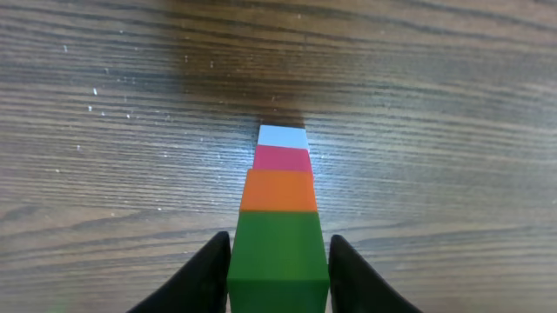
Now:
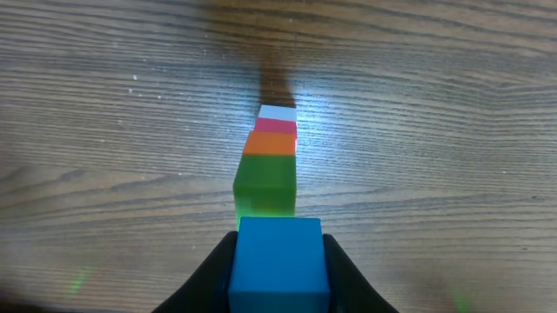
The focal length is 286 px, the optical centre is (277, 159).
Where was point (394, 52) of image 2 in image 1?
[432, 58]
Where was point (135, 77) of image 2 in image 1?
[95, 91]
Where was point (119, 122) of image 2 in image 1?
[77, 147]
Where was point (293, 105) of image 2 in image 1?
[302, 125]
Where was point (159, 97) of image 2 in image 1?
[128, 117]
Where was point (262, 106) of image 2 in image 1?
[262, 127]
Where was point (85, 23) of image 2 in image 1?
[21, 20]
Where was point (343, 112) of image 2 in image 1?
[364, 133]
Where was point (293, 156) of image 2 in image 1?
[314, 214]
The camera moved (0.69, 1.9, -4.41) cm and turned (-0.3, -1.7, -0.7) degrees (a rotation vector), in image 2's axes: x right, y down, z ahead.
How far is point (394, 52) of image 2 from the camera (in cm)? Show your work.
Match in image 1: (432, 58)
Lens distortion: small
With the camera's turn undone = (432, 58) rotated by (0.3, 1.7, 0.7) degrees = (445, 57)
Disparity in x = 445 − 394 = 51 px
Pixels from centre = 445 − 277 = 168 px
Depth = (focal length × move right − pixels from centre × move ahead) ÷ disparity = (286 × 0.69 − 168 × (-4.41)) ÷ 51 = (197.34 − (-740.88)) ÷ 51 = 938.22 ÷ 51 = 18.4 cm
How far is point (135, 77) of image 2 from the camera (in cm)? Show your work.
Match in image 1: (95, 91)
Lens distortion: small
With the camera's turn undone = (95, 91) rotated by (0.3, 1.7, 0.7) degrees = (107, 89)
Disparity in x = 107 − 135 = -28 px
Pixels from centre = 107 − 277 = -170 px
Depth = (focal length × move right − pixels from centre × move ahead) ÷ disparity = (286 × 0.69 − (-170) × (-4.41)) ÷ (-28) = (197.34 − 749.7) ÷ (-28) = -552.36 ÷ (-28) = 19.7 cm
